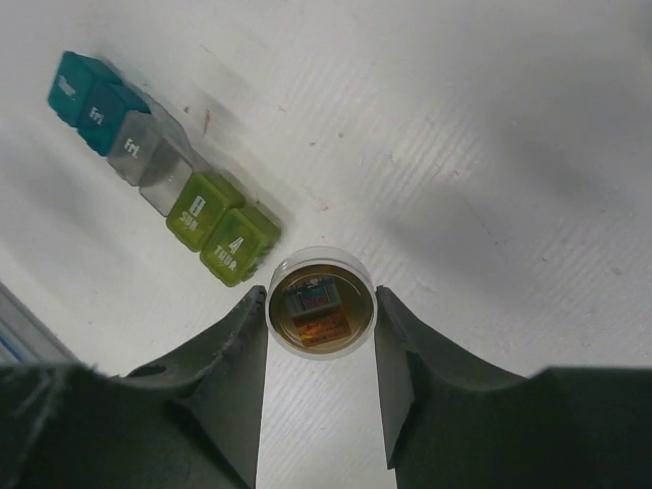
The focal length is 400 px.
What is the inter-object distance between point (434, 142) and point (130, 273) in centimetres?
22.6

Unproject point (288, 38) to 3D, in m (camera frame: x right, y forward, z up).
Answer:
(-0.020, 0.208, 0.110)

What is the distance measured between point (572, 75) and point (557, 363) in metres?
0.131

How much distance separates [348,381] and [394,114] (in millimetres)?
152

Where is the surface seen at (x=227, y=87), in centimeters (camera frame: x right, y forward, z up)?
(-5.7, 22.6, 9.2)

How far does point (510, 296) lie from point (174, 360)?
0.540 feet

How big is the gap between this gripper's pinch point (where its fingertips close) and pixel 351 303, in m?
0.020

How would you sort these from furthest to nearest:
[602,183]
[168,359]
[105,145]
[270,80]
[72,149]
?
[72,149], [105,145], [270,80], [602,183], [168,359]

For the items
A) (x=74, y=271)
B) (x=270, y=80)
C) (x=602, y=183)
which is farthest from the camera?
(x=74, y=271)

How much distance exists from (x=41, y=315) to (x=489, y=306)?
355 mm

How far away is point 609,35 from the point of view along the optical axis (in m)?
0.159

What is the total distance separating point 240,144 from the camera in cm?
23.1

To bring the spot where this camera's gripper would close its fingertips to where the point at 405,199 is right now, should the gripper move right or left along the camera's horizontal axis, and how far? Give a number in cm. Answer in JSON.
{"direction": "right", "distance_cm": 4.1}

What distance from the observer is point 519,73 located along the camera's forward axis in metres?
0.173

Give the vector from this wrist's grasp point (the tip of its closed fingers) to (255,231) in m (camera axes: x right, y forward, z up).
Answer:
(-0.037, 0.063, 0.026)

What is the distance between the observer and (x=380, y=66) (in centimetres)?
19.4

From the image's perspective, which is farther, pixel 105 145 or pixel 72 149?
pixel 72 149

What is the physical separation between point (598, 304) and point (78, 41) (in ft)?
1.117

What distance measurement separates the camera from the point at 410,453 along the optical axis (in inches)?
2.99

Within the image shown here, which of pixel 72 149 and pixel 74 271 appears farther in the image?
pixel 74 271

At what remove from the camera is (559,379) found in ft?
0.110

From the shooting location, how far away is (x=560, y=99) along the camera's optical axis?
16.9 cm

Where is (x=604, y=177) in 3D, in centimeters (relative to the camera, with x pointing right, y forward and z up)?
(11.9, 16.8, 3.0)

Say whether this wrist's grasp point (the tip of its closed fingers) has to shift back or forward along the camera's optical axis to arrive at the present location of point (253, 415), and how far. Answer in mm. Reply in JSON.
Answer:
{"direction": "back", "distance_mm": 56}

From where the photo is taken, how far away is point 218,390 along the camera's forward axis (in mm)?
64

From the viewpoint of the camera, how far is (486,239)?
0.191 meters
